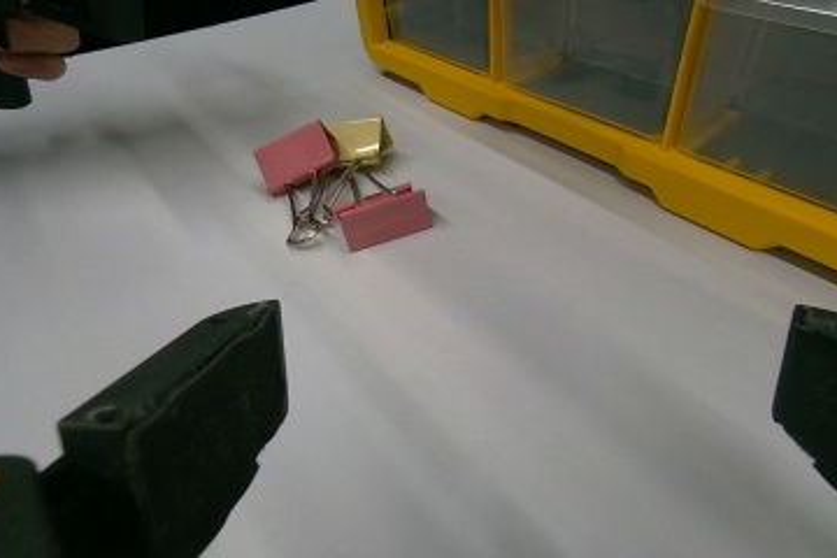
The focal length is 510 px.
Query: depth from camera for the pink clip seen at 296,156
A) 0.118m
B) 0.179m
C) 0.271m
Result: C
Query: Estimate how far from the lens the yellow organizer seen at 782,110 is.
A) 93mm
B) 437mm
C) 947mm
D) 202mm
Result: D
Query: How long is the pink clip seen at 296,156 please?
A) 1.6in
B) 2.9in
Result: A
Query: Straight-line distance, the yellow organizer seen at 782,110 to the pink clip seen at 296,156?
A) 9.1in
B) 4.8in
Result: A
